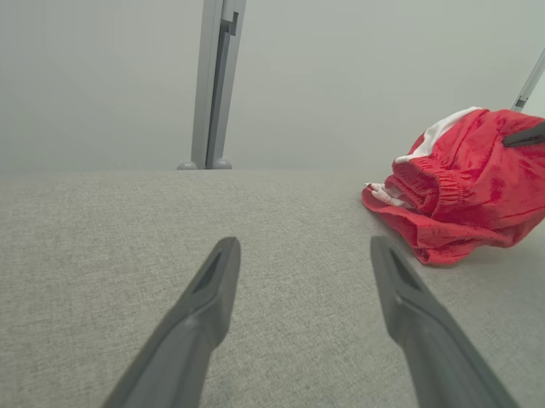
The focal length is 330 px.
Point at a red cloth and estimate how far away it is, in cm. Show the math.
Location: (482, 188)
Edges: (439, 139), (510, 245)
Size in pixels = √((510 - 439)² + (245 - 139)²) = 128 px
True size ≈ 11.6 cm
Distance from the camera = focal length · true size / size in pixels = 330 · 11.6 / 128 = 29.9 cm
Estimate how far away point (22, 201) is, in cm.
22.8
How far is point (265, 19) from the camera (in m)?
0.562
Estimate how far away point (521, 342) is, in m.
0.227
